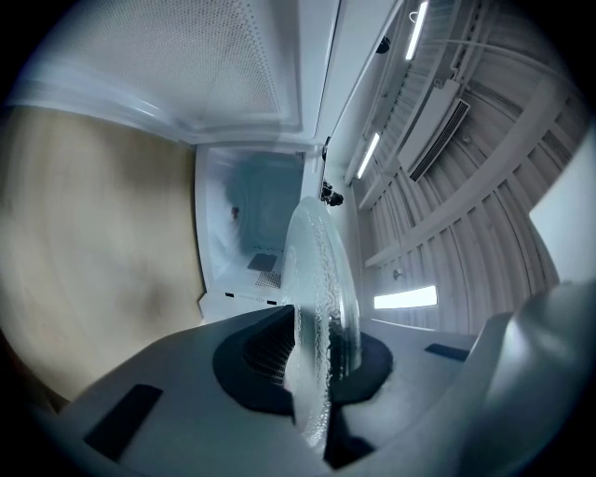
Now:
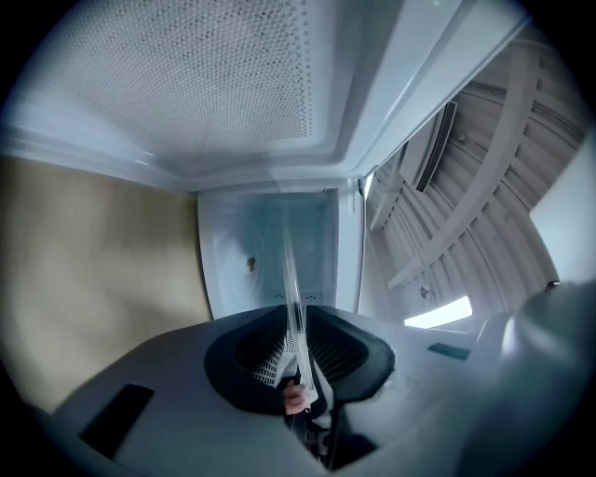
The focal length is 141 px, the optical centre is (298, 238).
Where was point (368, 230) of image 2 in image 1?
[356, 206]
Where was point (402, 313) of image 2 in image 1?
[374, 291]
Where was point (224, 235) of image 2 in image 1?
[216, 185]
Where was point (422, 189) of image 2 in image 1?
[415, 178]
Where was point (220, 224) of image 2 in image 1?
[213, 175]
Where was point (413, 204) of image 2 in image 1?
[404, 191]
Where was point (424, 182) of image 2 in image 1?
[419, 172]
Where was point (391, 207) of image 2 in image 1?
[383, 190]
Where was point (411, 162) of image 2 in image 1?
[411, 150]
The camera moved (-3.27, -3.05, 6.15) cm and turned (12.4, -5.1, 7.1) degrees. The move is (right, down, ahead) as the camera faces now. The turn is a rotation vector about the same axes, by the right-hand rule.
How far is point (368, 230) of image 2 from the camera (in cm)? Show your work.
Same point in image 1: (356, 206)
Lens distortion: small
Corrected for the turn = (356, 206) rotated by (-12.4, 5.1, -7.1) degrees = (367, 229)
Disparity in x = 367 − 368 = -1 px, too small to triangulate
Estimated depth ≈ 374.3 cm
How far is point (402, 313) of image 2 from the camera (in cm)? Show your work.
Same point in image 1: (374, 291)
Lens distortion: too large to triangulate
Estimated depth ≈ 239.2 cm
